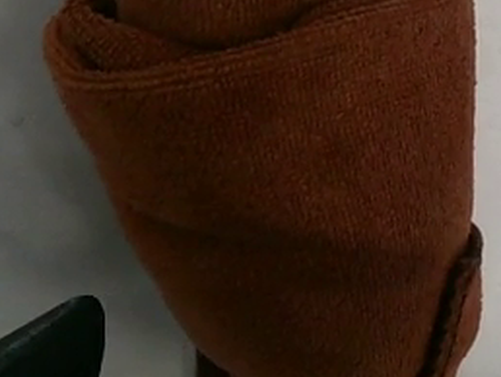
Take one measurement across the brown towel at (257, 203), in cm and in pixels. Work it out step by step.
Real size ≈ 7.1 cm
Edges: (115, 207), (470, 199)
Size in pixels = sqrt((470 - 115)^2 + (207 - 199)^2) = 355 px
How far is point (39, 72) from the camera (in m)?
0.168
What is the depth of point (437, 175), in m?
0.148
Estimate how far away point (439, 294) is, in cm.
16.6
